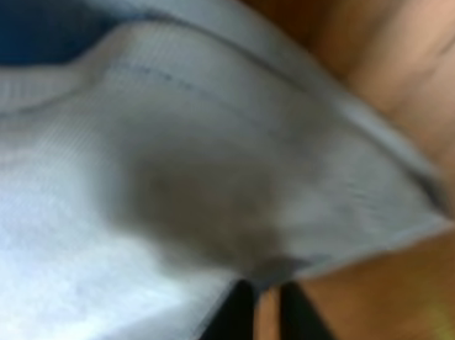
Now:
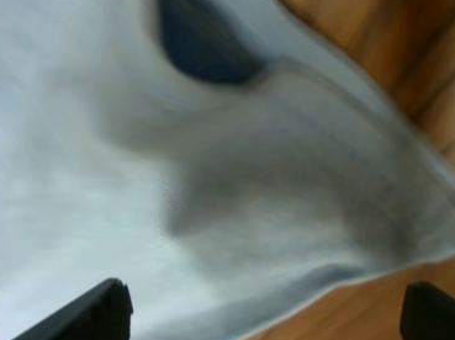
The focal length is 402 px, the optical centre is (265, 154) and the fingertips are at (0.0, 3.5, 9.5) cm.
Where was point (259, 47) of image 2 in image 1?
[112, 2]
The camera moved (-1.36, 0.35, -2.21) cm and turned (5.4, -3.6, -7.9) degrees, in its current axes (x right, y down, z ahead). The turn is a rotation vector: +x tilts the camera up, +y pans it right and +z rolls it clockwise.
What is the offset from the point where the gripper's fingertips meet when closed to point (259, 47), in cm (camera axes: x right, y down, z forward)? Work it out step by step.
Same point in image 1: (112, 2)
Lens distortion: small
With the camera's turn undone = (112, 2) rotated by (-5.4, 3.6, 7.9) degrees = (163, 30)
Disparity in x = 163 - 259 = -96 px
Pixels from centre = 163 - 265 = -102 px
Depth = (focal length * move right - pixels from centre * move ahead) / disparity = (402 * (-1.36) - (-102) * (-2.21)) / (-96) = (-546.72 - 225.42) / (-96) = -772.14 / (-96) = 8.0 cm
Right of the camera = (x - centre x) * depth / focal length = (259 - 265) * 8.0 / 402 = -0.1 cm
Down from the camera = (y - centre y) * depth / focal length = (47 - 154) * 8.0 / 402 = -2.1 cm
Offset = (right, down, depth) - fingertips = (-0.1, -2.1, 8.0) - (0.0, 3.5, 9.5) = (-0.1, -5.6, -1.5) cm
Would closing now pinch that exact spot? no
